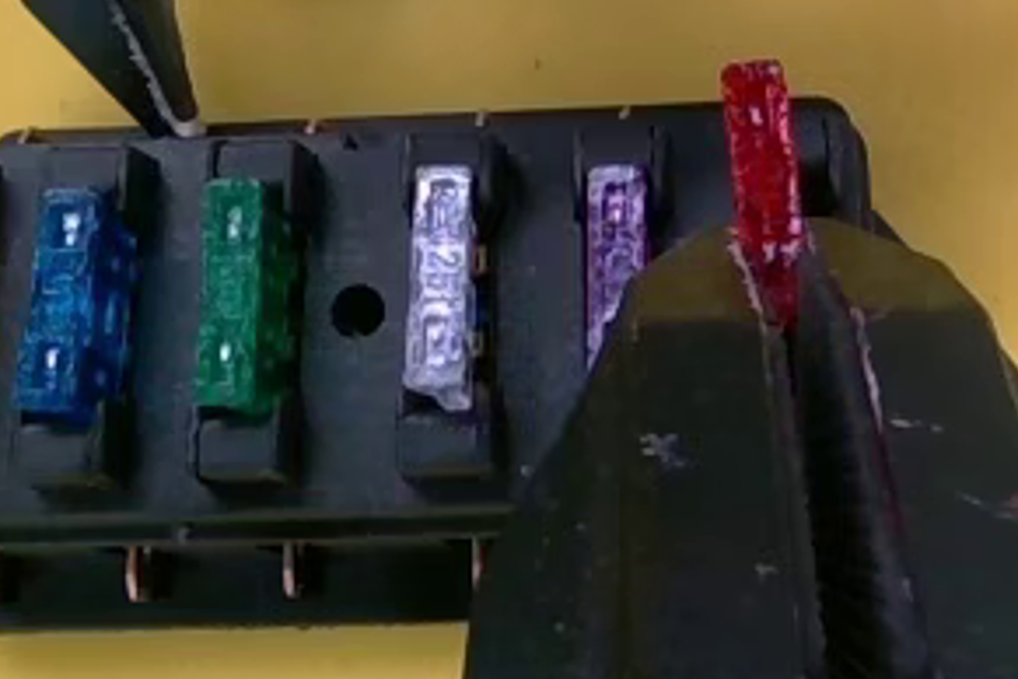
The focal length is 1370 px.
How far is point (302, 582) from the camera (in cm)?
12.6
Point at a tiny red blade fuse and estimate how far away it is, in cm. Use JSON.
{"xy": [760, 120], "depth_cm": 10.9}
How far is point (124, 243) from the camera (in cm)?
12.0
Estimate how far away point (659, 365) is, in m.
0.07
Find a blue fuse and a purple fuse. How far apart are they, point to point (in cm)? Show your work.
Blue fuse: pixel (75, 344), depth ≈ 11.3 cm
Purple fuse: pixel (613, 187), depth ≈ 11.4 cm
Offset in the image plane ≈ 4.7 cm
Depth offset = 11.4 − 11.3 = 0.1 cm
Distance = √(offset in the image plane² + depth offset²) = √(4.7² + 0.1²) = 4.7 cm
